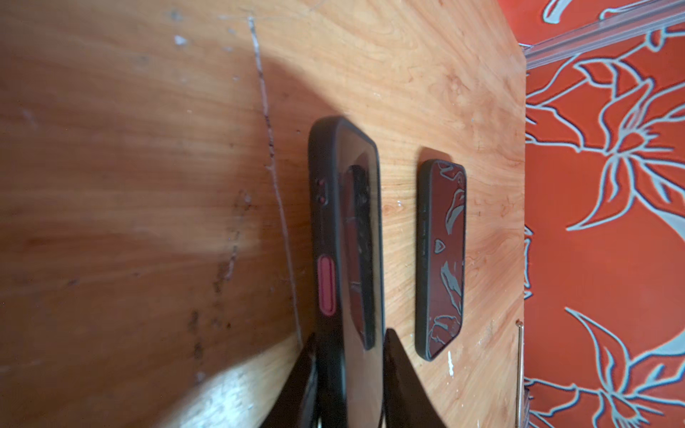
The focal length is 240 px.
8 inches — is the spot at column 572, row 289 closer than that to the camera?
1) Yes 2) No
-> 2) No
Tell me how far it is between the spot at column 389, row 334 and the spot at column 544, row 117.
1) 46 inches 2) 26 inches
-> 2) 26 inches
distance from camera to the spot at column 389, row 334?
1) 7 inches 2) 5 inches 3) 2 inches 4) 3 inches
-> 4) 3 inches
Work out which of the spot at column 544, row 117 and the spot at column 470, row 231 is closer to the camera.
1) the spot at column 544, row 117 2) the spot at column 470, row 231
-> 2) the spot at column 470, row 231
Find the depth of the spot at column 488, row 46.
1) 18 inches 2) 9 inches 3) 12 inches 4) 25 inches
-> 3) 12 inches
how far away is the spot at column 503, row 230 from the spot at column 470, row 231
1) 6 inches 2) 3 inches 3) 24 inches 4) 12 inches
-> 1) 6 inches
Find the depth of the spot at column 161, row 205.
1) 10 inches 2) 19 inches 3) 3 inches 4) 6 inches
-> 3) 3 inches
Determine whether the spot at column 503, row 230 is located at a distance greater than 8 inches from the camera.
1) No 2) Yes
-> 2) Yes
